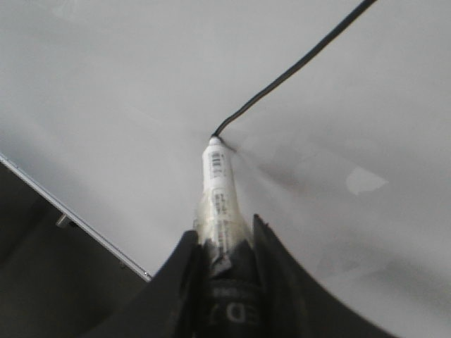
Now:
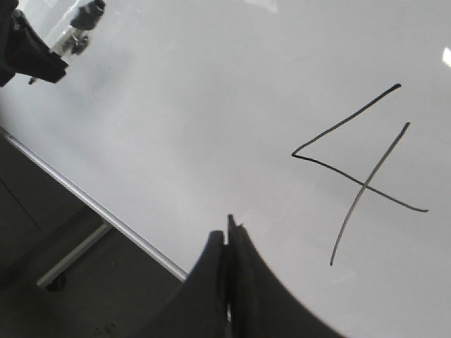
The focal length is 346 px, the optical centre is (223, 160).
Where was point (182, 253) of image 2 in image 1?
[125, 243]
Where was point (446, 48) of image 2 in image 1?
out of view
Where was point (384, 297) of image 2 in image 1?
out of view
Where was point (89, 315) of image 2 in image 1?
hidden
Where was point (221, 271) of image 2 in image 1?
on the gripper
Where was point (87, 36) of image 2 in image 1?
out of view
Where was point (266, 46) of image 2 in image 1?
out of view
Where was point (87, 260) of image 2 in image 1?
hidden
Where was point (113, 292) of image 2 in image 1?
hidden
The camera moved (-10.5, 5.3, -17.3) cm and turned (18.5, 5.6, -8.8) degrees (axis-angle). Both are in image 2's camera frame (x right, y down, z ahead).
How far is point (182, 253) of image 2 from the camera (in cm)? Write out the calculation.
Same point in image 1: (125, 243)
Lens distortion: small
Corrected for the turn = (125, 243) rotated by (-18.5, -5.6, 8.8) degrees = (47, 359)
Parallax in x = 47 - 182 = -135 px
Pixels from centre = 47 - 223 = -176 px
Depth = (focal length * move right - pixels from centre * move ahead) / parallax = (346 * (-10.5) - (-176) * (-17.3)) / (-135) = (-3633 - 3044.8) / (-135) = -6677.8 / (-135) = 49.5 cm
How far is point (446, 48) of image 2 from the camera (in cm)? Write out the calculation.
Same point in image 1: out of view, so can't triangulate
Estimated depth ~ 28.3 cm
